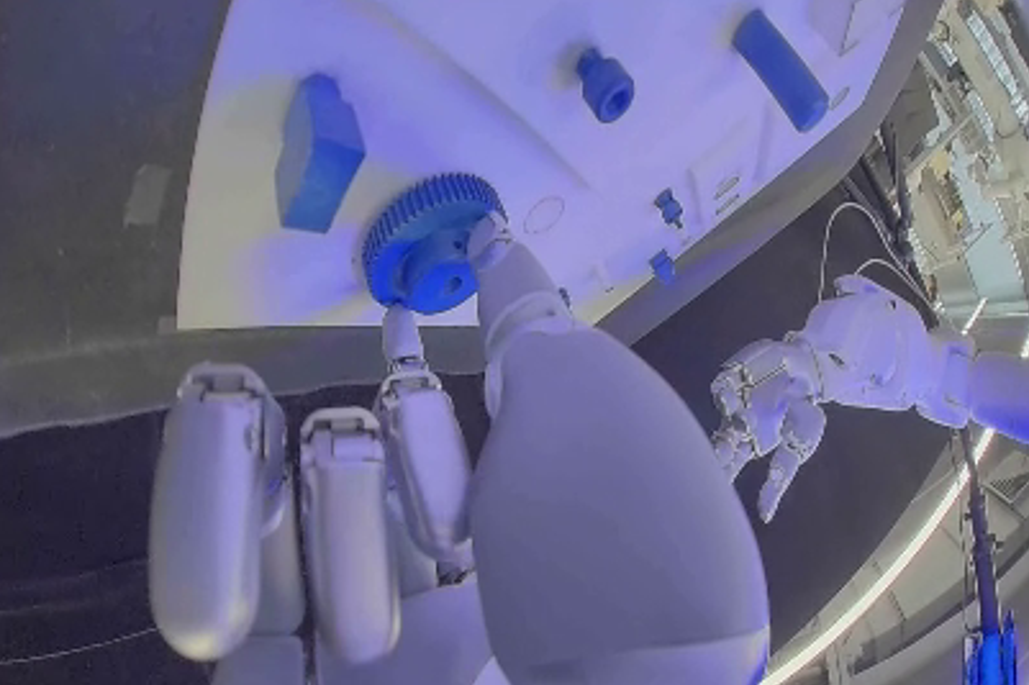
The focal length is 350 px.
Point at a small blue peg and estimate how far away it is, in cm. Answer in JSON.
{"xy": [606, 80], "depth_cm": 7.5}
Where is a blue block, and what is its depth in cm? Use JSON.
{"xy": [319, 147], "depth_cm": 5.7}
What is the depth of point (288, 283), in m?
0.119
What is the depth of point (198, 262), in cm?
8.6
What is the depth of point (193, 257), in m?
0.083
